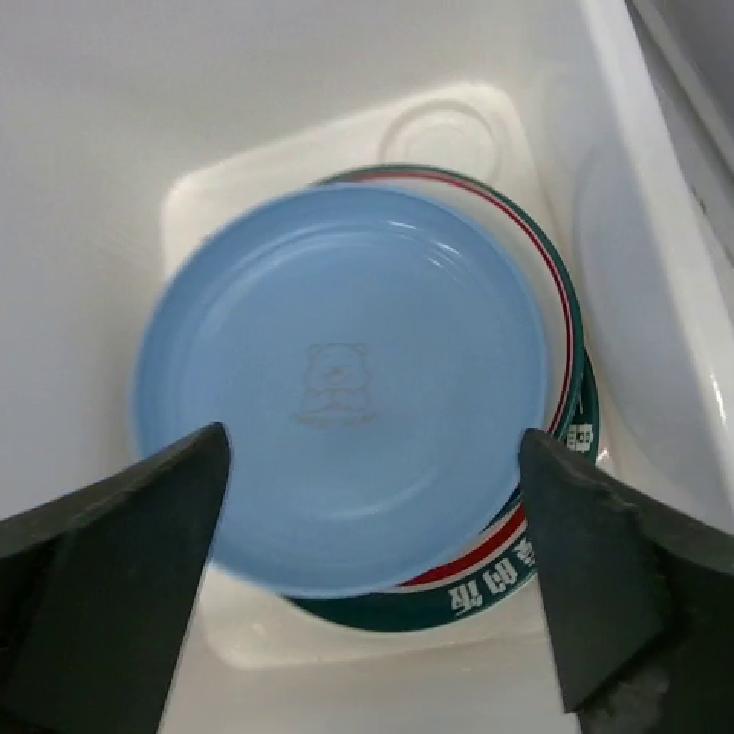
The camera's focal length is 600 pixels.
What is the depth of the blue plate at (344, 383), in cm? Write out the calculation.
Physical size ≈ 19.5 cm
Opposite edges: (235, 222), (459, 549)
Apparent size = √((459 - 235)² + (549 - 222)²) = 396 px
Depth = focal length · physical size / apparent size = 600 · 19.5 / 396 = 29.5 cm
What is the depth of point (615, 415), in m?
0.29
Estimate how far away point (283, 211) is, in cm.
30.6
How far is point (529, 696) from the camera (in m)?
0.23
